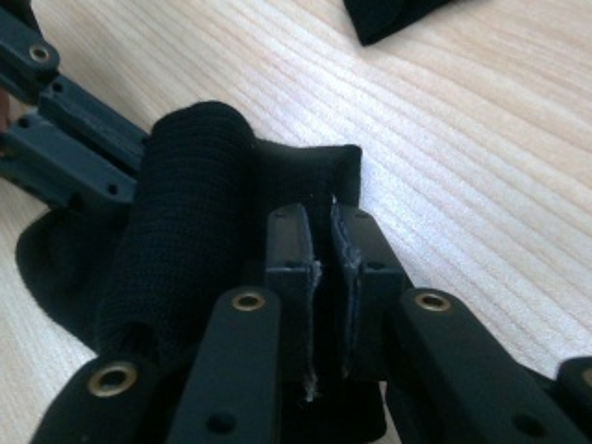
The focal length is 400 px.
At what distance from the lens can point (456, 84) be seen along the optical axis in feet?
0.468

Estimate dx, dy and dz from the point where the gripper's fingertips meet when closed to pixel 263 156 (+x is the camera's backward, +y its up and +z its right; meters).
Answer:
(0.004, 0.024, -0.012)

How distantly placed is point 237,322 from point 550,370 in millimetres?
86

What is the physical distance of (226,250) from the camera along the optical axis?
85mm

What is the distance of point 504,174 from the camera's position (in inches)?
4.99

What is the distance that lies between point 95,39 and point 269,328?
168 mm

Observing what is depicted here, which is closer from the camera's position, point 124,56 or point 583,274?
point 583,274

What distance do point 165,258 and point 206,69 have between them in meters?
0.104

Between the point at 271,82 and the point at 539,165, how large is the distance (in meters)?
0.095

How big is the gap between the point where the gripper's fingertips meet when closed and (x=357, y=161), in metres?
0.033

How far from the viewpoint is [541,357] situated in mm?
105

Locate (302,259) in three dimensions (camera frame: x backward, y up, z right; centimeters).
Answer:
(-7.6, -0.7, 0.1)

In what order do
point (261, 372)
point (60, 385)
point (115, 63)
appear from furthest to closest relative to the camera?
1. point (115, 63)
2. point (60, 385)
3. point (261, 372)

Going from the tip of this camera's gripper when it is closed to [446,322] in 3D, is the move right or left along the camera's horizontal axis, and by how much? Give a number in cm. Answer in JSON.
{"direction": "right", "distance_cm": 2.0}

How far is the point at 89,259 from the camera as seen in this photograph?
0.356 ft

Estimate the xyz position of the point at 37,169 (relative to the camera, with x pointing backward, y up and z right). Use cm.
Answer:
(-10.2, 1.4, -6.8)

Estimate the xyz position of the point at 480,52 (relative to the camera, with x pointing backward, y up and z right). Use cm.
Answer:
(-14.7, 6.1, 6.6)

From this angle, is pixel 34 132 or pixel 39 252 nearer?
pixel 34 132

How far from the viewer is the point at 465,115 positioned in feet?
0.449

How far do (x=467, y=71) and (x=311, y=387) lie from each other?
0.401 ft

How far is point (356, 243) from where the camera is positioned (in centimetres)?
8.1

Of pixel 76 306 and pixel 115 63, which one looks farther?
pixel 115 63

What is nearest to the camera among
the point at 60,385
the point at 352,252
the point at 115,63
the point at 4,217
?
the point at 352,252

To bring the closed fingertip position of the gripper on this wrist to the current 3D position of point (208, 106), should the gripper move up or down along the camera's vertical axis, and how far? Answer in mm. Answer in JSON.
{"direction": "up", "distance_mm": 34}

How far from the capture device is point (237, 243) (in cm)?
8.9

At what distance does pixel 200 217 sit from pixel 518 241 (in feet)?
0.297

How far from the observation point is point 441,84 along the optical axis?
14.3 cm
